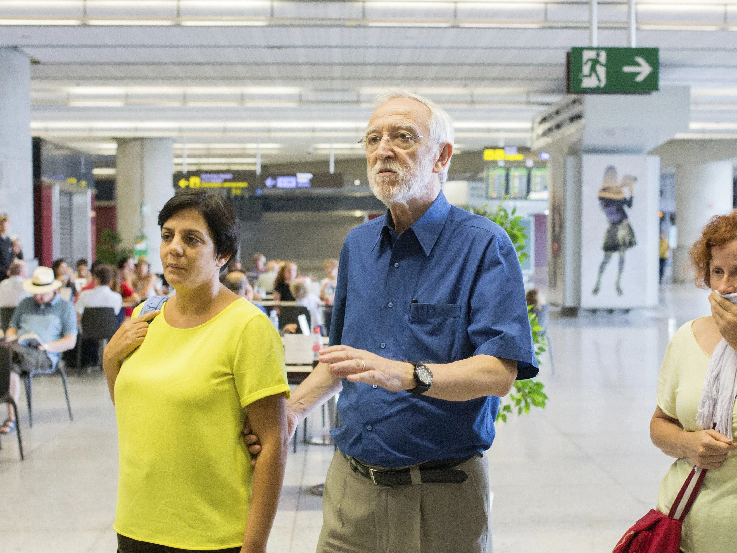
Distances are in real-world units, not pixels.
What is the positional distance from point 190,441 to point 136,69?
14.6 meters

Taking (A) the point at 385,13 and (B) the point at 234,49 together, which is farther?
(B) the point at 234,49

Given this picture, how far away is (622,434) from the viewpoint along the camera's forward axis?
6752mm

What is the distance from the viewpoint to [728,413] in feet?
6.16

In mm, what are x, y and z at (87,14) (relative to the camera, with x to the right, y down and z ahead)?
(-3412, -3191, 11577)

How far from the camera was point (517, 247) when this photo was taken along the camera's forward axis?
213 inches

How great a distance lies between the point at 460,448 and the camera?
195 centimetres

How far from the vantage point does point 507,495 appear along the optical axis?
5146 millimetres

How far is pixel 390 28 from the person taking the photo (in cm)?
1237

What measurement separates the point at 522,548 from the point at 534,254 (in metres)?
43.3

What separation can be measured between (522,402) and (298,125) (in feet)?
59.2

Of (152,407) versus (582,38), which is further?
(582,38)

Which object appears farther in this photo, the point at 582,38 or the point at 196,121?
the point at 196,121

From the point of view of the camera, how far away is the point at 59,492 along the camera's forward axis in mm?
5366

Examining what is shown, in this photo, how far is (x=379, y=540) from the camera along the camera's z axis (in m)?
1.99

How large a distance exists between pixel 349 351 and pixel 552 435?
5.36 meters

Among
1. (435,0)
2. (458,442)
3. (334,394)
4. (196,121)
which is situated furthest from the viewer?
(196,121)

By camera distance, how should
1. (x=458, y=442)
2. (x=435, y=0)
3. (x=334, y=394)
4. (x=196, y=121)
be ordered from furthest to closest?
(x=196, y=121) → (x=435, y=0) → (x=334, y=394) → (x=458, y=442)

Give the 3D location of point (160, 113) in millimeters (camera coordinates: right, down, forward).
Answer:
(-4616, -3608, 20974)

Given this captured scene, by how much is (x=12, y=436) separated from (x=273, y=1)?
21.1 feet

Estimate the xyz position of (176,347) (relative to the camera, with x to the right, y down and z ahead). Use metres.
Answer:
(-0.43, 0.16, 2.08)

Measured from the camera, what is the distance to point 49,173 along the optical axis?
70.6 feet

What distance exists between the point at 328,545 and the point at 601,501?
3.27 meters
